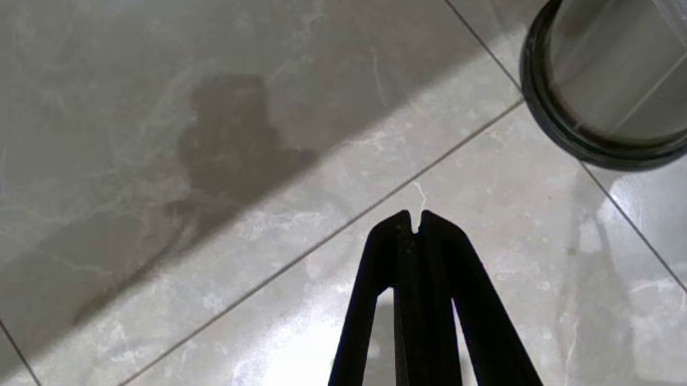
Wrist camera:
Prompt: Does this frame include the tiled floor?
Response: Yes

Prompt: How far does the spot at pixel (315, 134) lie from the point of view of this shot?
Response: Around 72.8 centimetres

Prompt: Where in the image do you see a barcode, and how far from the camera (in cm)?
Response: Not in this picture

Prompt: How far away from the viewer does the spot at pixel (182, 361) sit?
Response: Around 65.4 centimetres

